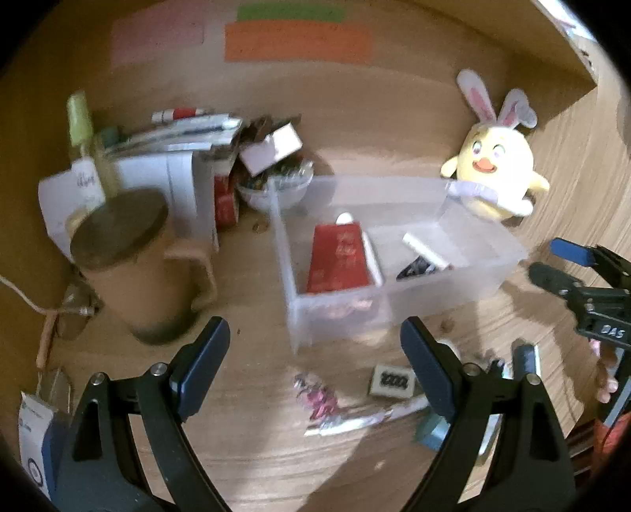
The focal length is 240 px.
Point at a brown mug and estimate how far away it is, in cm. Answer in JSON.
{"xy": [126, 247], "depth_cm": 11.4}
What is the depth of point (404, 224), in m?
0.34
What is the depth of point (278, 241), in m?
0.18
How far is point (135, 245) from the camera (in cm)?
11.9
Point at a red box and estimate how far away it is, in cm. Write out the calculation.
Position in the image: (338, 258)
Opposite edges: (311, 259), (364, 253)
Apparent span = sqrt((364 - 311)^2 + (259 - 253)^2) = 53 px
Real span: about 5.6 cm
Depth = focal length * real span / apparent span = 240 * 5.6 / 53 = 25.4 cm
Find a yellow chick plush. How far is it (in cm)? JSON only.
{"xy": [493, 164], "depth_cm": 29.5}
